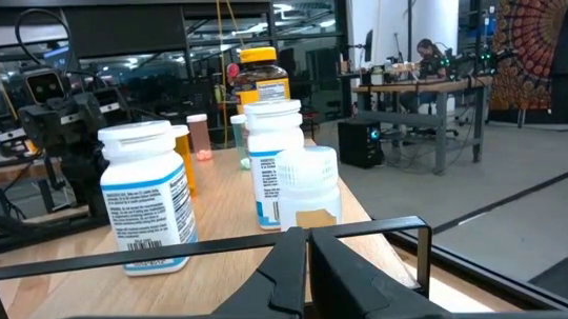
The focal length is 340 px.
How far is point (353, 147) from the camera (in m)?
3.849
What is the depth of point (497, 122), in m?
4.886
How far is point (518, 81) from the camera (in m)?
4.339
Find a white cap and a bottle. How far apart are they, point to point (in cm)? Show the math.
White cap: pixel (306, 164), depth ≈ 19.0 cm
Bottle: pixel (142, 182), depth ≈ 20.5 cm
Offset in the image plane ≈ 9.8 cm
Depth offset = 20.5 − 19.0 = 1.5 cm
Distance = √(offset in the image plane² + depth offset²) = √(9.8² + 1.5²) = 9.9 cm
